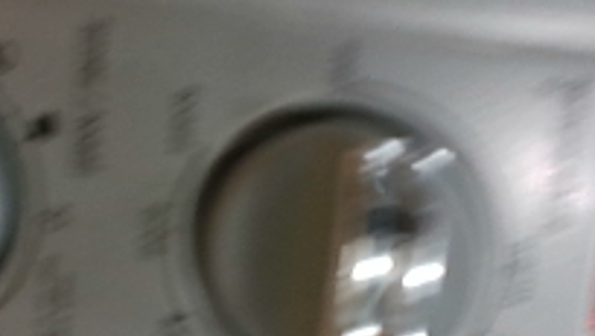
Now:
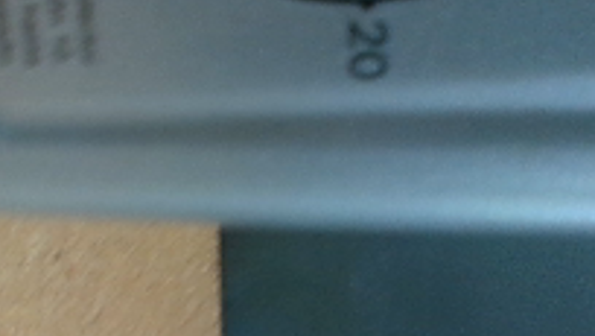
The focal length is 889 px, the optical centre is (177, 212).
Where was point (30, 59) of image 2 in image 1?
out of view
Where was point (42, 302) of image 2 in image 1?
out of view
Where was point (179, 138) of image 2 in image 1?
out of view
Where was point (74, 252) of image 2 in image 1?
out of view
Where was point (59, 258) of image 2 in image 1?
out of view
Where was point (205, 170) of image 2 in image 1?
out of view
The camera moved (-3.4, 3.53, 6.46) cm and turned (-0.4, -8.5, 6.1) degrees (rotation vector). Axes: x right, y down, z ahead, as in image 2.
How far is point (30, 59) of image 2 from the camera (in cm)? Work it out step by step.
Match in image 1: out of view, so can't triangulate
Estimated depth ≈ 7.0 cm
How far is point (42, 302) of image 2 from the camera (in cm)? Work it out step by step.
Match in image 1: out of view, so can't triangulate
Estimated depth ≈ 26.7 cm
